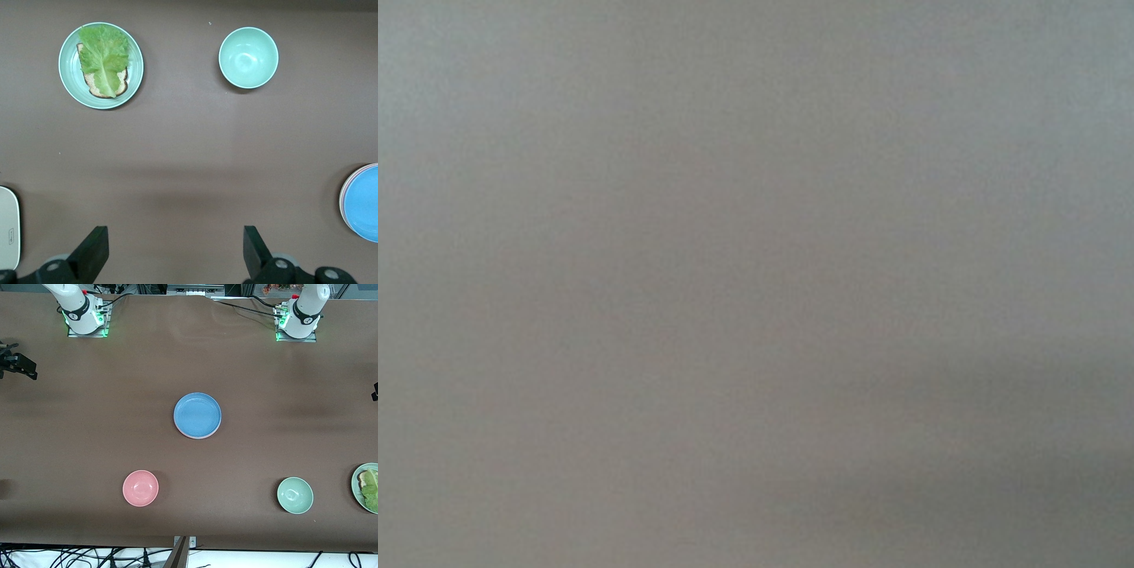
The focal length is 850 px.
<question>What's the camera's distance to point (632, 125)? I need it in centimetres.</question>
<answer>about 54.1 cm</answer>
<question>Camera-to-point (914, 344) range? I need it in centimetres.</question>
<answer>about 57.8 cm</answer>
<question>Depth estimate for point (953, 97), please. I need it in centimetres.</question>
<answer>about 56.0 cm</answer>
